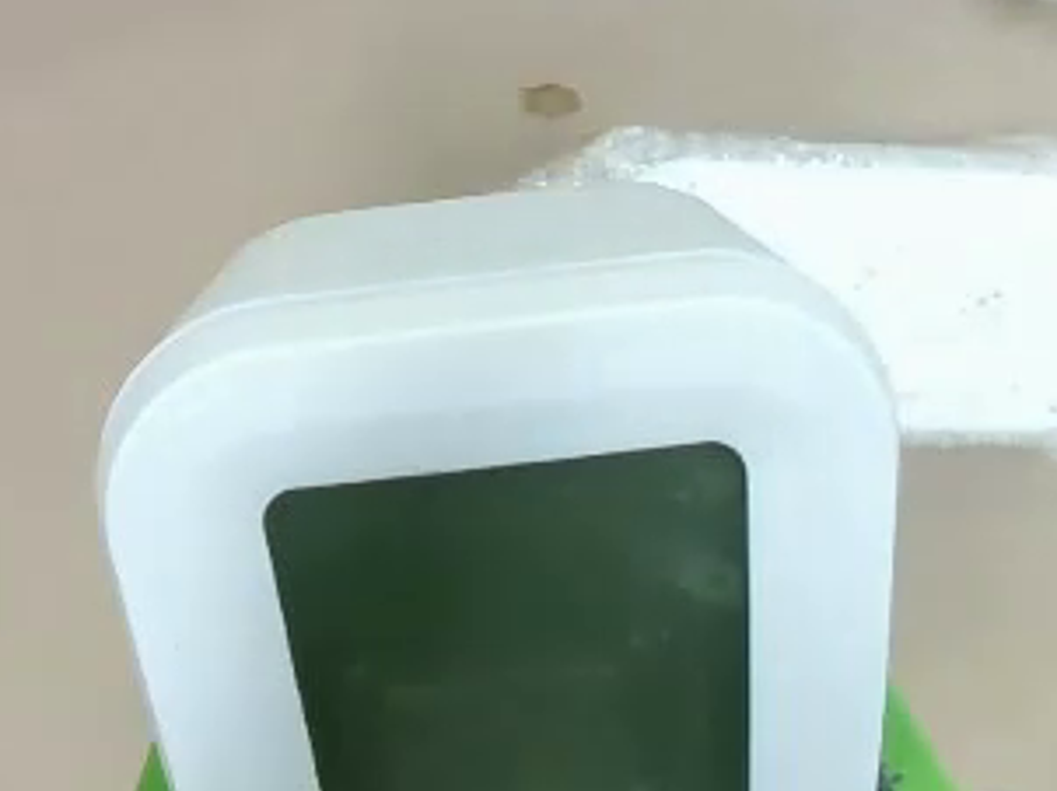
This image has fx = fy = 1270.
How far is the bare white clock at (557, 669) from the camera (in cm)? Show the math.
True size ≈ 6.6 cm
Opposite edges: (145, 685), (883, 658)
Size in the image = √((883 - 145)² + (685 - 658)²) = 738 px
Distance from the camera = focal length · true size / size in the image = 1270 · 6.6 / 738 = 11.4 cm
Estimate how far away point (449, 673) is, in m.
0.107
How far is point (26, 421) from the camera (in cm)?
39.7
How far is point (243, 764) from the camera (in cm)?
10.9
